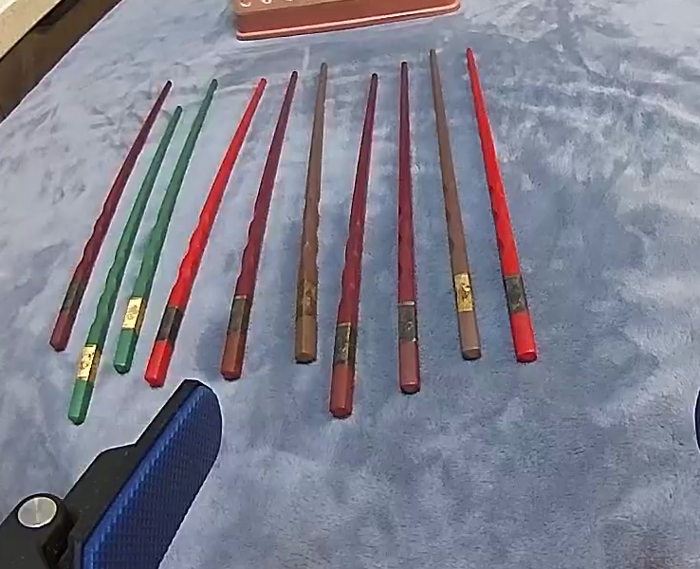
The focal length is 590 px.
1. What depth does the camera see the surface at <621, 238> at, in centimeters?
About 24.3 cm.
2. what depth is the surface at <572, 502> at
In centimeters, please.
About 17.8 cm.
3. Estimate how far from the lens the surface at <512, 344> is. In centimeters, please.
About 22.4 cm.
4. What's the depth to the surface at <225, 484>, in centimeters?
About 21.1 cm.
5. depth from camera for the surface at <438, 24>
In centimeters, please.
About 40.4 cm.
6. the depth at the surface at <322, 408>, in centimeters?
About 22.4 cm.
